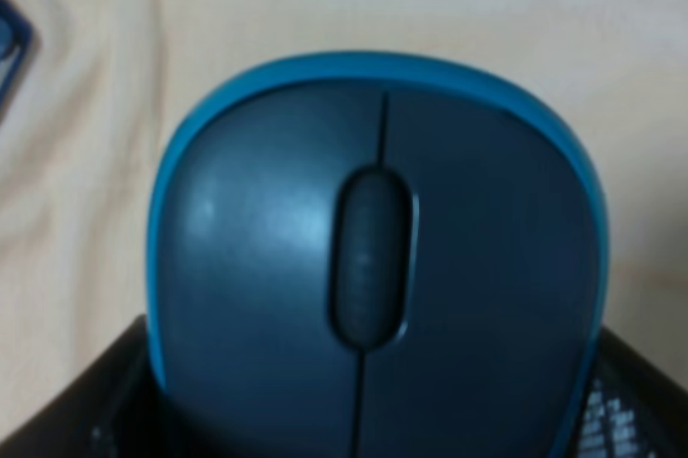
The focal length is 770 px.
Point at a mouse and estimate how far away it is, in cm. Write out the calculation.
Location: (378, 274)
Opposite edges: (147, 263), (607, 263)
Size in the image = 607 - 147 = 460 px
Physical size ≈ 5.9 cm
Distance from the camera = focal length × physical size / size in the image = 770 × 5.9 / 460 = 9.9 cm
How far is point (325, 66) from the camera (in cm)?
9.5
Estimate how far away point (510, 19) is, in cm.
26.6
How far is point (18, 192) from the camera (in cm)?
31.4
